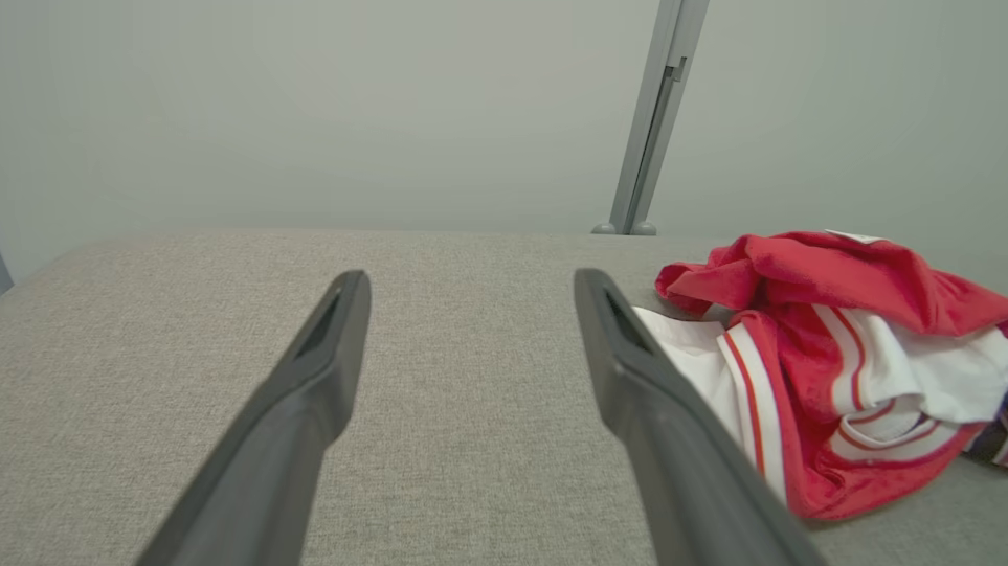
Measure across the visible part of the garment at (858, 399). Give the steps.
Real size ~ 14.9 cm
Edge pixels: (827, 233), (879, 504)
Apparent size = sqrt((879 - 827)**2 + (504 - 233)**2) = 276 px
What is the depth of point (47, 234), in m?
0.746
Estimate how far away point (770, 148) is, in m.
0.801
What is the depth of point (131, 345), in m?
0.322
